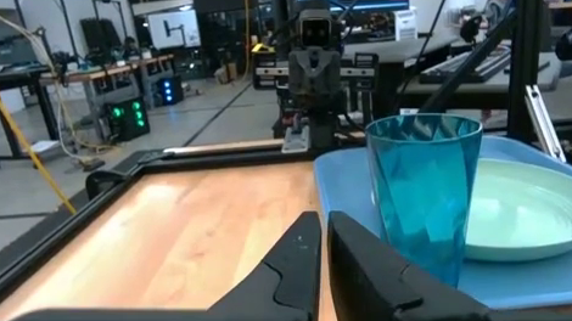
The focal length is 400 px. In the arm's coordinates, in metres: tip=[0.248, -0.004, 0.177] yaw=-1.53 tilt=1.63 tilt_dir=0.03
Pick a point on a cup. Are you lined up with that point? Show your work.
Cup: at (422, 145)
Going straight down, the gripper lands: below the picture
Offset right in the picture ≈ 0.084 m
Offset up in the picture ≈ 0.177 m
Picture right, in the arm's axes = (cos(yaw), sin(yaw)) = (cos(-1.53), sin(-1.53)) = (0.041, -0.999)
Picture up, in the arm's axes = (-sin(yaw), cos(yaw)) = (0.999, 0.041)
Move = offset right * picture right + offset up * picture up = 0.084 * (0.041, -0.999) + 0.177 * (0.999, 0.041) = (0.180, -0.077) m
Target = tip + move = (0.248, -0.004) + (0.180, -0.077) = (0.428, -0.081) m
Distance to move = sqrt(0.180^2 + (-0.077)^2) = 0.196 m
Lined up (within 0.02 m)? 0.196 >= 0.02, so no
